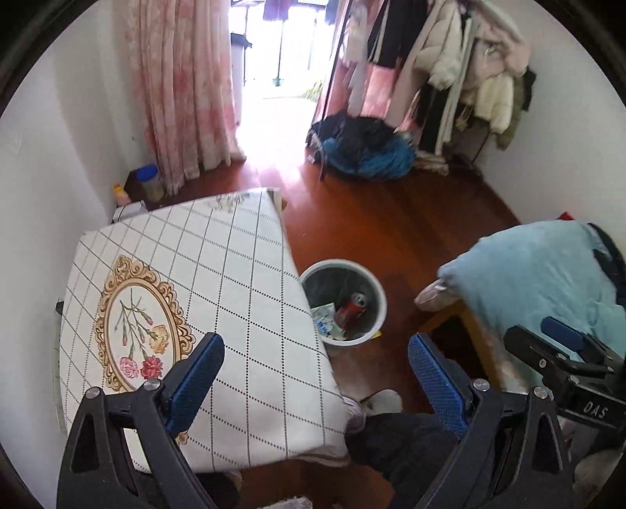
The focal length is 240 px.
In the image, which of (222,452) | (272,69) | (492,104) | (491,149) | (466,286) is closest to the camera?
(222,452)

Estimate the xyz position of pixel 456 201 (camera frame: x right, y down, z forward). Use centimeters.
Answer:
(99.6, -44.9, 144.0)

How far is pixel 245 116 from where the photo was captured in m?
1.82

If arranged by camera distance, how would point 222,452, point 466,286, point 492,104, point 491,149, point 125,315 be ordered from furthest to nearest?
point 491,149, point 492,104, point 466,286, point 125,315, point 222,452

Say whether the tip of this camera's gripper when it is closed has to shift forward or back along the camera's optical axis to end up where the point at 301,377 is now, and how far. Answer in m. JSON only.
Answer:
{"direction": "forward", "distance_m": 0.217}

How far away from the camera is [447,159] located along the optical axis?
5.566 feet

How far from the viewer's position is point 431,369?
88 mm

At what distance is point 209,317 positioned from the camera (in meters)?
0.38

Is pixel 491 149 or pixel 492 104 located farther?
pixel 491 149

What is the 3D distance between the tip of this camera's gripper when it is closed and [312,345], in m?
0.27

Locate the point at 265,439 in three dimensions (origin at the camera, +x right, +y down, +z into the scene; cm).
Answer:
(-7.4, 25.7, 28.3)

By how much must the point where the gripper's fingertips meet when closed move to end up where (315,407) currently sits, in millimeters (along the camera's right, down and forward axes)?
(1, 182, 191)

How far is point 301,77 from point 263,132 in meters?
1.36

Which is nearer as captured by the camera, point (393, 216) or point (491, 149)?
point (393, 216)

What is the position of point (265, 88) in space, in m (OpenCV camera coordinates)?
(-0.562, -1.998, 2.137)

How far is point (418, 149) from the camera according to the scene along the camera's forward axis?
1.39 m

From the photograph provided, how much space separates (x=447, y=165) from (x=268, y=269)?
5.983 ft

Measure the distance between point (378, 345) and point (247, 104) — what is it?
2488 millimetres

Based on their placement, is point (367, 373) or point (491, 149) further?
point (491, 149)

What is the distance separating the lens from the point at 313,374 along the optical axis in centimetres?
35.2

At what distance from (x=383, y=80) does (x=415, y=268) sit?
46.55 inches

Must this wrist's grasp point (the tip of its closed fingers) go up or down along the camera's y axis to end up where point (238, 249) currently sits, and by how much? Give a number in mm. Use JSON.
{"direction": "up", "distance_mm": 67}

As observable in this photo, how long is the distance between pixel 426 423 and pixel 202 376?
1.344ft

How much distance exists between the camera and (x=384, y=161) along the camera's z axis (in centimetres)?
125.6

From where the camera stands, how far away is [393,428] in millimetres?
374

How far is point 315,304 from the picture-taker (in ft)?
2.64

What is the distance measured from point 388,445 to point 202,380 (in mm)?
429
